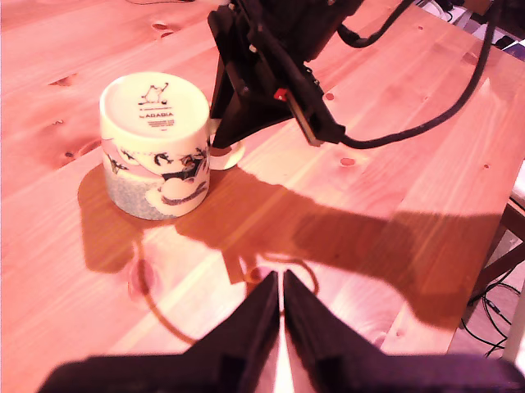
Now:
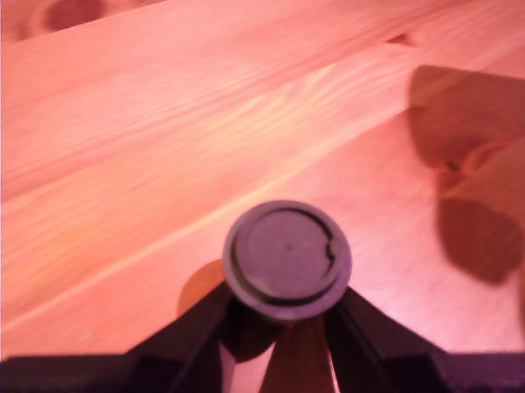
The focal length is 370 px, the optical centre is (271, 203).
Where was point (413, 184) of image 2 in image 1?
[41, 167]
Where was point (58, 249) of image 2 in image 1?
out of view
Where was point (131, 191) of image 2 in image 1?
out of view
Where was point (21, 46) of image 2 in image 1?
out of view
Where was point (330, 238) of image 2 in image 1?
out of view
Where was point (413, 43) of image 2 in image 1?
[68, 83]
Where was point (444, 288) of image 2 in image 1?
[43, 218]
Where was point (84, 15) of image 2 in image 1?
out of view
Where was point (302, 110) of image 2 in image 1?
out of view
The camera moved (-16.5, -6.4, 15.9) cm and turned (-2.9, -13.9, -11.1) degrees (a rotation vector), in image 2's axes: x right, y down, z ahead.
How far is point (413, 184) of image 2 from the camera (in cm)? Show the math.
In image 1: (41, 167)
Lens distortion: small
Corrected for the turn = (41, 167) rotated by (2.9, 13.9, 11.1) degrees = (161, 121)
Parallax in x = 161 − 413 = -252 px
Pixels from centre = 161 − 271 = -110 px
Depth = (focal length × move right − pixels from centre × move ahead) / parallax = (370 × (-16.5) − (-110) × 15.9) / (-252) = (-6105 − (-1749)) / (-252) = -4356 / (-252) = 17.3 cm
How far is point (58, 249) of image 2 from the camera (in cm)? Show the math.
In image 1: out of view, so can't triangulate
Depth by eye ≈ 14.1 cm
